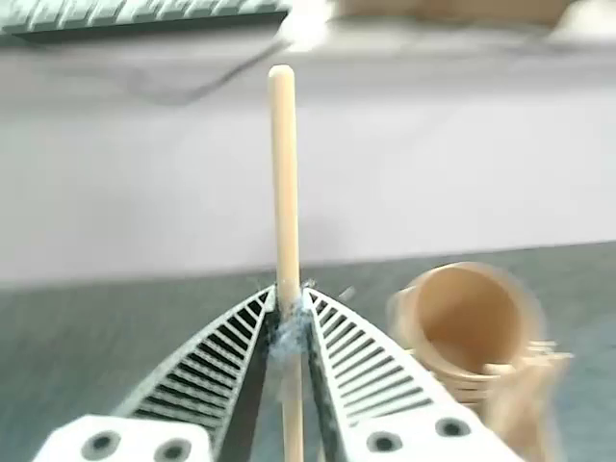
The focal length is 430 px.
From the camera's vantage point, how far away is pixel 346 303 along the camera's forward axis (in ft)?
1.556

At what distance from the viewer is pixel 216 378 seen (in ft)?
0.307

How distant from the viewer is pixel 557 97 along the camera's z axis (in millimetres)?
387

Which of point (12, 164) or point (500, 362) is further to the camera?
point (12, 164)

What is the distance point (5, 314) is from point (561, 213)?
2.058 ft

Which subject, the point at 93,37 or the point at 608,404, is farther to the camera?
the point at 608,404

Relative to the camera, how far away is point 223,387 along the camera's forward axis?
92mm

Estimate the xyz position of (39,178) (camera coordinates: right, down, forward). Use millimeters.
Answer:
(-261, -50, 424)

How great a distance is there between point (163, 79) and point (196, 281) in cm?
23.4

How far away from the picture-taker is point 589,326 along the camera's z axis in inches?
17.69

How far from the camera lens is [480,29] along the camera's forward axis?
321mm

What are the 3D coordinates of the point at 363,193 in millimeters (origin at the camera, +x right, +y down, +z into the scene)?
(57, -37, 453)

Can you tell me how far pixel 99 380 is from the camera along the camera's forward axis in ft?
1.387

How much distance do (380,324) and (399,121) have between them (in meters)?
0.206

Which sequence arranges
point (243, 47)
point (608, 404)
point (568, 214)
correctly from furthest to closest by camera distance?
point (568, 214)
point (608, 404)
point (243, 47)

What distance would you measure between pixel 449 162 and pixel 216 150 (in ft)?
0.745

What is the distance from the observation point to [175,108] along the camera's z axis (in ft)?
1.239

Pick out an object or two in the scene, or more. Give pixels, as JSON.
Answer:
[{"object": "held chopstick", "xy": [281, 173]}]
